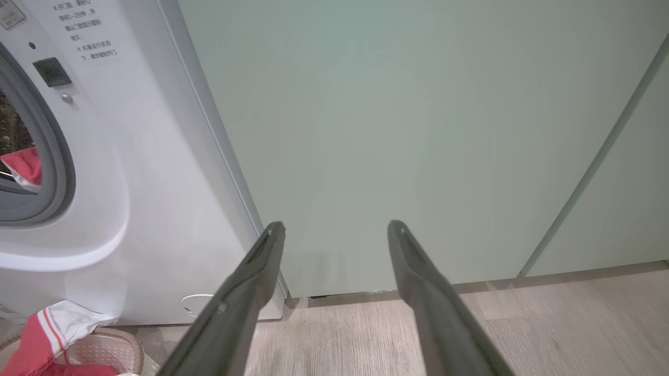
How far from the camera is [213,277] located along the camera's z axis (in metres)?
0.41

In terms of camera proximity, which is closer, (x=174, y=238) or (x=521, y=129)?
(x=521, y=129)

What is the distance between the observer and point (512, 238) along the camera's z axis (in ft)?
1.32

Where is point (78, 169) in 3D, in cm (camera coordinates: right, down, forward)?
(-29.9, -4.7, 28.5)

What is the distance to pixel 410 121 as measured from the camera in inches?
10.25

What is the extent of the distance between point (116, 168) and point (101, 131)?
0.04 metres

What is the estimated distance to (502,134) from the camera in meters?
0.28

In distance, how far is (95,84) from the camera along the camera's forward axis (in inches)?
8.06

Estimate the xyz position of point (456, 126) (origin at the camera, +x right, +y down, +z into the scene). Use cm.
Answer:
(12.7, -8.8, 26.7)

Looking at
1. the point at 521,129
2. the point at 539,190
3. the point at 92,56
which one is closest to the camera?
the point at 92,56

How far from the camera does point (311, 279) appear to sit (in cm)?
44.8

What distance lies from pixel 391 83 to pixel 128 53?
21.8cm

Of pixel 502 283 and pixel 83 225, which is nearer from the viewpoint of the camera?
pixel 83 225

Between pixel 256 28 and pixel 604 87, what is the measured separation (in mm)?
341

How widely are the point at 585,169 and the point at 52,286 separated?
0.84 metres

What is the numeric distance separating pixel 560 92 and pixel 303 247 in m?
0.35

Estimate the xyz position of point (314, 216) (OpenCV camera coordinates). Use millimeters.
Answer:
(-29, 10, 344)

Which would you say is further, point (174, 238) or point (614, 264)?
point (614, 264)

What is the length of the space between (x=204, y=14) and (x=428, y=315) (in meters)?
0.25

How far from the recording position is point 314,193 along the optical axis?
0.32 m

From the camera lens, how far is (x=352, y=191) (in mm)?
318

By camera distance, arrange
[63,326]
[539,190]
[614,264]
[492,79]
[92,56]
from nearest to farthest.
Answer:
[92,56] → [492,79] → [539,190] → [63,326] → [614,264]

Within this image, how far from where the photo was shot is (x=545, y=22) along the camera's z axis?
0.21 m
